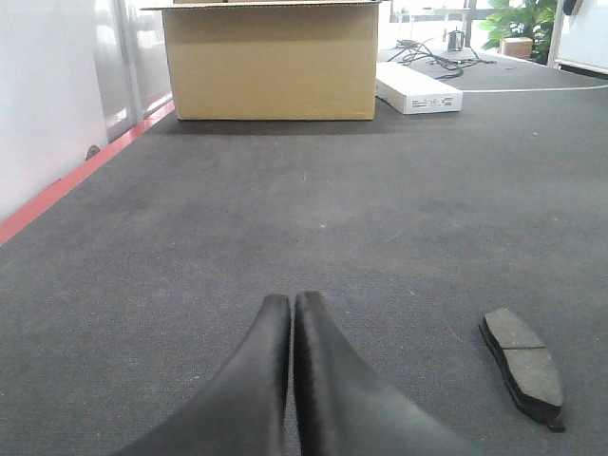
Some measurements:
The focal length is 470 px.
Question: Depth-wise, the point at (16,148) or the point at (461,296): which comes first?
Answer: point at (461,296)

Question: Checking: how far is the point at (332,202) from my camera right now? Give it in centimetres.
Answer: 63.6

Question: What depth does the camera see the point at (221,212) at? Give it in centimetres.
Answer: 61.7

Question: Length of the straight line joining the point at (461,296) and the point at (458,297)? Give it in centimetres.
Answer: 0.4

Question: Depth ordering question: the point at (373,210) in front of the point at (458,297) relative to the camera? (yes/no)
Answer: No.

Question: How far away from the viewer does the point at (351,192) sit? Give it in centimetres.
Answer: 66.7

Question: Taking depth into account, what's the distance between the point at (373,210) and the point at (351,192)? Give it in centimetres.
Answer: 6.7

